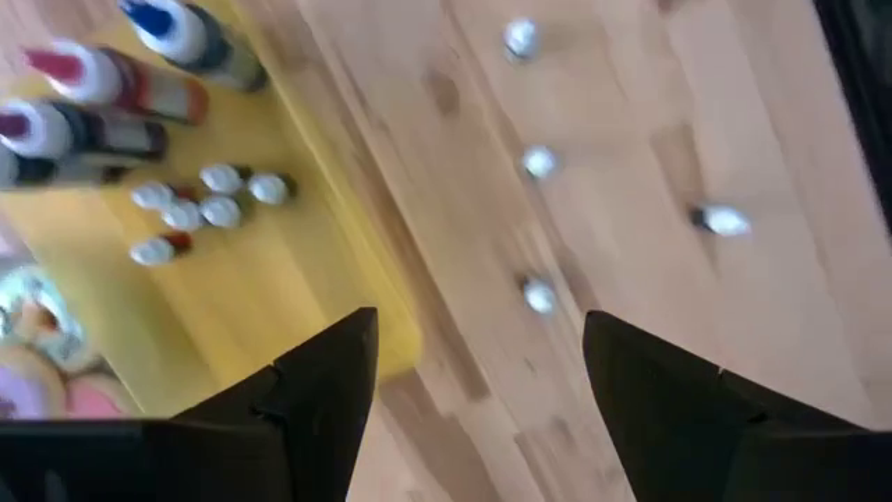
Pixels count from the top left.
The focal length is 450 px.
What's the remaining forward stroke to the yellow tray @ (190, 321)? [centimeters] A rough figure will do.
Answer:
21 centimeters
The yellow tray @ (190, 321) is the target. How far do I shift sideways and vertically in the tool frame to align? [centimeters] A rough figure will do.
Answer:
Left: 21 centimeters, down: 11 centimeters
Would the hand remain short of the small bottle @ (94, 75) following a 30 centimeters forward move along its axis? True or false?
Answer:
False
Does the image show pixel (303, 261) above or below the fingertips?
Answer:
Above
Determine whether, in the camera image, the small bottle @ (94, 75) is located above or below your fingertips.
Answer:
Above
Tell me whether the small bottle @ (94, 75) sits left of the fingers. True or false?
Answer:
True
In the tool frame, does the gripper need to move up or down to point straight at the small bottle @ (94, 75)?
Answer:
Up
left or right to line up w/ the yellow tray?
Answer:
Left
